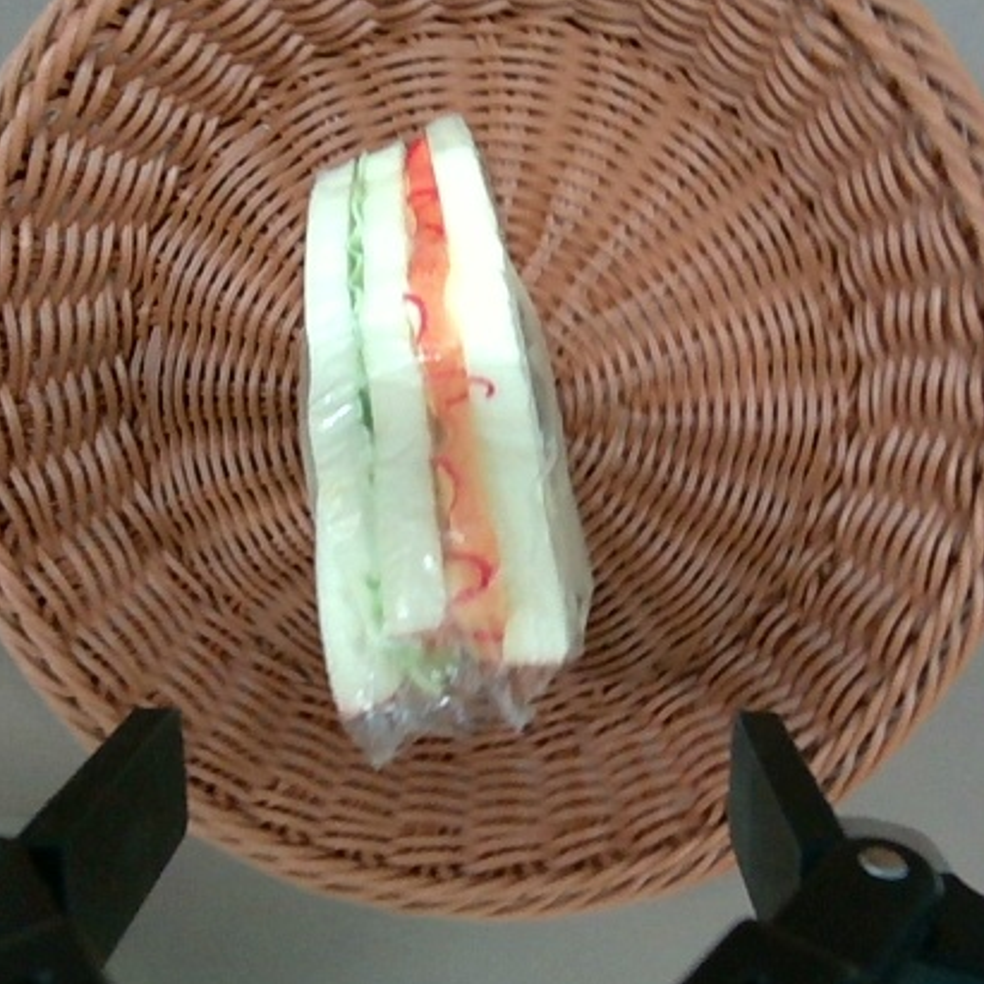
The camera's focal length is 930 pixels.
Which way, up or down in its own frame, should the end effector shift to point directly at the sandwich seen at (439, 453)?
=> up
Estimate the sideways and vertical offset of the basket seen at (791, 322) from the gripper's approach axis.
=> right by 8.9 cm, up by 6.4 cm
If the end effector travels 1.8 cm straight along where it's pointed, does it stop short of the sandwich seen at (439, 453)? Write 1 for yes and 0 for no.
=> 1
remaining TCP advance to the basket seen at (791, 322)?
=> approx. 12.4 cm
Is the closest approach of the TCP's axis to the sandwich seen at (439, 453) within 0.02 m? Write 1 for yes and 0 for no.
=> 0
